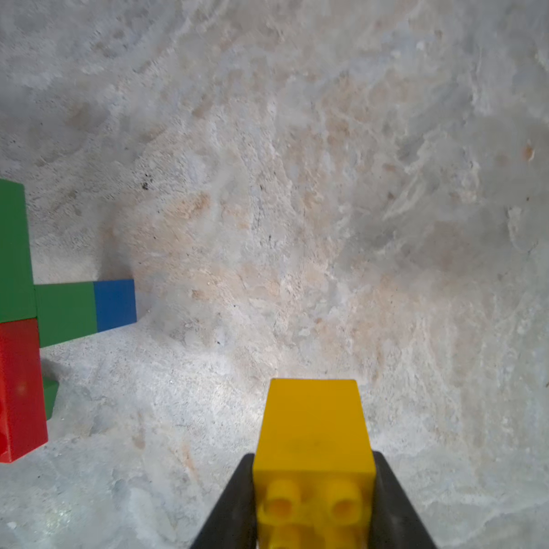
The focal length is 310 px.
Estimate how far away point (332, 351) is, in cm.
22.5
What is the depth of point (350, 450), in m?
0.09
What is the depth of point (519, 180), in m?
0.20
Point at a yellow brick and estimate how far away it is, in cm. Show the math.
Pixel: (313, 460)
Edge pixels: (254, 463), (374, 463)
Apparent size = 374 - 254 = 120 px
True size ~ 3.3 cm
Distance = focal length * true size / apparent size = 310 * 3.3 / 120 = 8.5 cm
